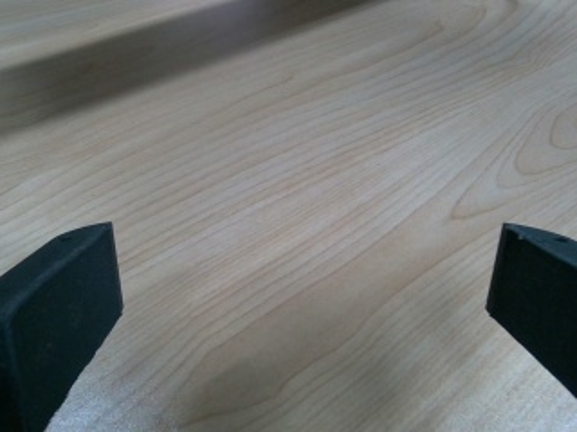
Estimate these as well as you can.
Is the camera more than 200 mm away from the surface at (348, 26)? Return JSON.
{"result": true}

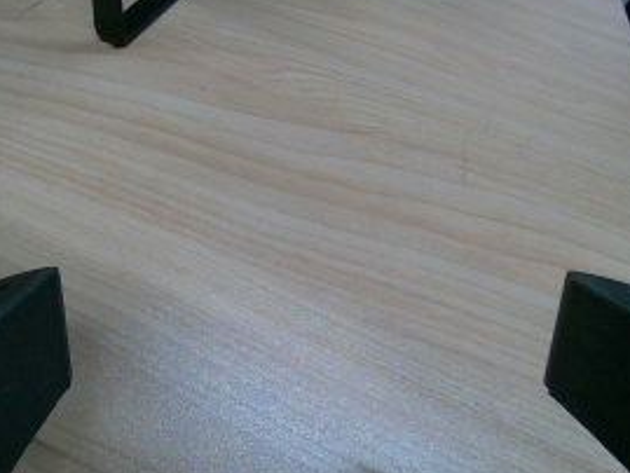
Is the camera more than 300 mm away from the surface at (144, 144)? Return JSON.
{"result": false}

